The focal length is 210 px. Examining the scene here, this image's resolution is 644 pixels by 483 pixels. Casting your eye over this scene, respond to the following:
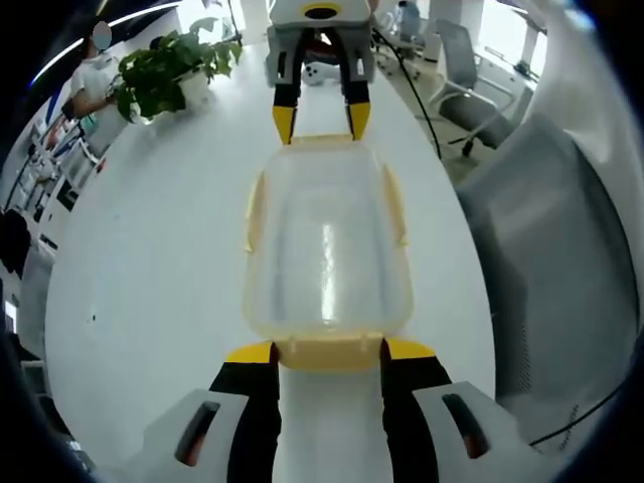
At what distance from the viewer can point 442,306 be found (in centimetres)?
18.5

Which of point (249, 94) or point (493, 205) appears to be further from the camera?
point (249, 94)

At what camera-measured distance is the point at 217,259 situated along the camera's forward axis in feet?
0.721

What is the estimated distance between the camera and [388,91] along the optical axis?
15.45 inches

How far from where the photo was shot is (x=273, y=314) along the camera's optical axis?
0.604 ft

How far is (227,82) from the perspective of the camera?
0.518m

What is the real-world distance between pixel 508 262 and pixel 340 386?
0.233m

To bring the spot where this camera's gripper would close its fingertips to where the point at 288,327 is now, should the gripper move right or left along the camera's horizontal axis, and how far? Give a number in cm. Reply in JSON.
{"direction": "left", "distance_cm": 3.2}

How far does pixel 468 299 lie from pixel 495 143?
0.994m

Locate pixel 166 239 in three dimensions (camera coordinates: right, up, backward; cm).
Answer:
(-22.4, 0.3, -23.6)

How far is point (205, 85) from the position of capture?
0.371 m

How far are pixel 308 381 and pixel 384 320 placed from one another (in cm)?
8.9

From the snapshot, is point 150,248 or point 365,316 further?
point 150,248

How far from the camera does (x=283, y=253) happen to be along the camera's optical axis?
0.211m

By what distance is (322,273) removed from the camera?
200 mm

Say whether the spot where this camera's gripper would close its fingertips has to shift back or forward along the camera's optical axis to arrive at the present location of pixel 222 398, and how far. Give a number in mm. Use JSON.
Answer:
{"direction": "back", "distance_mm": 74}

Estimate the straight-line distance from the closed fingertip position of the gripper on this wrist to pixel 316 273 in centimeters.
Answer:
8.0

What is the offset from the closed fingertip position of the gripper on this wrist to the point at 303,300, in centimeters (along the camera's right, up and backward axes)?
(-1.9, -0.3, -6.5)

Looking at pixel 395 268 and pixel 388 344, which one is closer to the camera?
pixel 388 344

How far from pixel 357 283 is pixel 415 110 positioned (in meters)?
2.109

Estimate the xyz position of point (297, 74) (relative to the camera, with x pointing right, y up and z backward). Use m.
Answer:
(-0.028, 0.154, -0.152)

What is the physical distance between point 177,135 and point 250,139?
24.9 cm

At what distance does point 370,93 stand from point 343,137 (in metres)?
0.303

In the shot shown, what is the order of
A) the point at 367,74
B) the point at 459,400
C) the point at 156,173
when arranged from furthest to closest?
the point at 156,173 > the point at 367,74 > the point at 459,400

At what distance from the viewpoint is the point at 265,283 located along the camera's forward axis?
0.198 m

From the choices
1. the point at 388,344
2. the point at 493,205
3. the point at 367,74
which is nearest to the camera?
the point at 388,344

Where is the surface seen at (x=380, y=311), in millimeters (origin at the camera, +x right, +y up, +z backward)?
(48, -63, -182)
